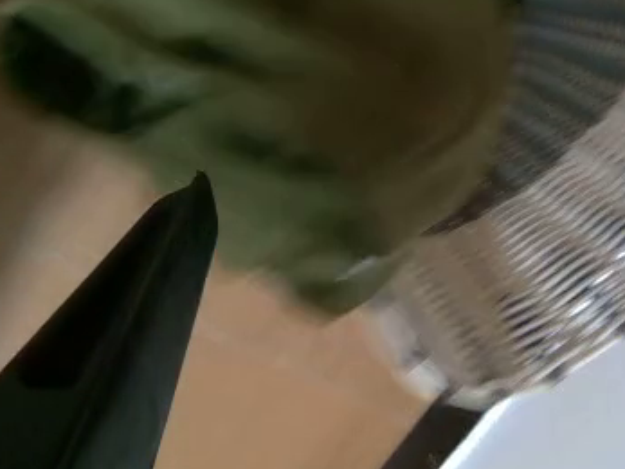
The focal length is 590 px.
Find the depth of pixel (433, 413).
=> 87.4 cm
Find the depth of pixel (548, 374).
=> 32.6 cm
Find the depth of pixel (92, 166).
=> 60.1 cm
